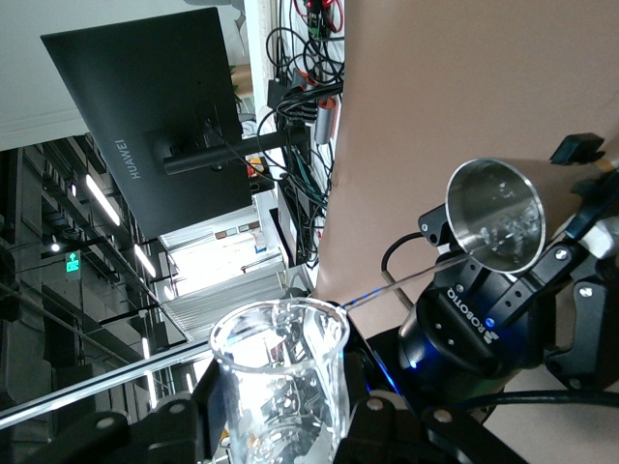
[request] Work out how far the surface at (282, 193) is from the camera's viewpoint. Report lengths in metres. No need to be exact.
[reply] 1.12 metres
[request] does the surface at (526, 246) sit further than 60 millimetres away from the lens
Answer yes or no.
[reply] yes
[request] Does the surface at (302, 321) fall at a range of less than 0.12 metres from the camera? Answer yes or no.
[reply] no
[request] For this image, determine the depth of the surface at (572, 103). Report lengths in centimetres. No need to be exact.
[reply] 25 centimetres
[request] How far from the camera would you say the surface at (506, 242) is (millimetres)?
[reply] 154 millimetres
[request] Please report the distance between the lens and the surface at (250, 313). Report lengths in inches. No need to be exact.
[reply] 6 inches
